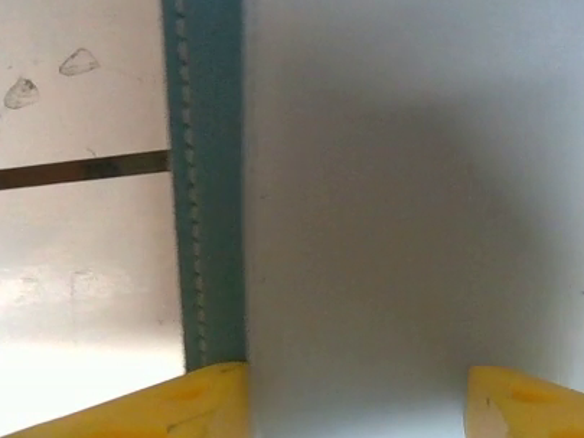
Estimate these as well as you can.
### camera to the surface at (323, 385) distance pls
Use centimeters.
I'd say 10.2 centimeters.

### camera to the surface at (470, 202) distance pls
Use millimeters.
Maybe 88 millimeters.

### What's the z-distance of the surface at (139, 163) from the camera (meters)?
Estimated at 0.104 meters.

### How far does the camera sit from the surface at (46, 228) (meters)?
The surface at (46, 228) sits about 0.114 meters away.

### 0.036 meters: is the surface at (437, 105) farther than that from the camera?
Yep

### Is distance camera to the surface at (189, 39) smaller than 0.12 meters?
Yep

